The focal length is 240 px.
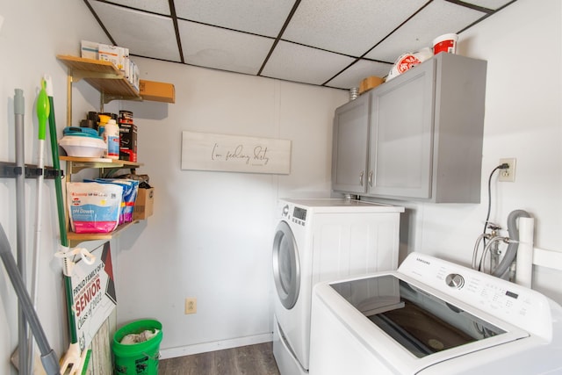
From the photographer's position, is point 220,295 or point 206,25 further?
point 220,295

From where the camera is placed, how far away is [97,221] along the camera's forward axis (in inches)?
42.8

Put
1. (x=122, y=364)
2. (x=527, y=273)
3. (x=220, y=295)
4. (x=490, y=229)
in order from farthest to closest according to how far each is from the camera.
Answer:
(x=220, y=295), (x=122, y=364), (x=490, y=229), (x=527, y=273)

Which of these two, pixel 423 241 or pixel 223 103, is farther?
pixel 223 103

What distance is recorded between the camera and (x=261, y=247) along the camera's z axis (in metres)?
2.09

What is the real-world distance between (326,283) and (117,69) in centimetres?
141

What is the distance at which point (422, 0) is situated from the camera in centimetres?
115

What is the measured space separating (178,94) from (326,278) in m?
1.70

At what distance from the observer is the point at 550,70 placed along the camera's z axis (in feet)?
3.36

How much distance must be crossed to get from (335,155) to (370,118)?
542 mm

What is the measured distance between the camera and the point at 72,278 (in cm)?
112

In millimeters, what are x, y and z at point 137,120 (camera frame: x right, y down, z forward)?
(-1074, -499, 1807)

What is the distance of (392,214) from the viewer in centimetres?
156

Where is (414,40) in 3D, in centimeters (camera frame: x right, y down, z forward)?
(81, -90, 148)

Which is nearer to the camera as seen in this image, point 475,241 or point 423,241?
point 475,241

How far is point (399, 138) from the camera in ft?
4.70

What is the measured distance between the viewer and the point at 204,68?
1.92m

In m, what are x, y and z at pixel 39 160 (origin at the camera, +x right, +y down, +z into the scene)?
(-0.86, -0.10, 0.86)

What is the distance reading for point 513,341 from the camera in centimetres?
76

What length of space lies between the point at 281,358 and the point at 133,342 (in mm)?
1023

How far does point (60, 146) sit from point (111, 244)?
90cm

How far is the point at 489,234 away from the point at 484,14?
1.13 metres

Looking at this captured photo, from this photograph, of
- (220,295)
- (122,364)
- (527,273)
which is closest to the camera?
(527,273)
